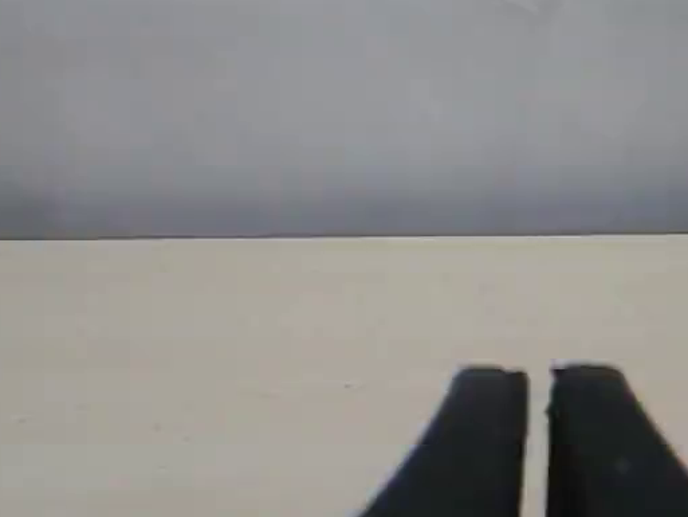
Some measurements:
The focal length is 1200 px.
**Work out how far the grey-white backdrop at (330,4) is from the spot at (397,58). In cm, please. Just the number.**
4.8

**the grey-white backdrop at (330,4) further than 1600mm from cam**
No.

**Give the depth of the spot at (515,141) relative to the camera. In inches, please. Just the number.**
27.6

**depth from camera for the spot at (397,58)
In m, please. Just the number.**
0.685

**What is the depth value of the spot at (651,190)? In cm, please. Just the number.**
70.4

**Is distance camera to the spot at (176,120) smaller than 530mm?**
No.

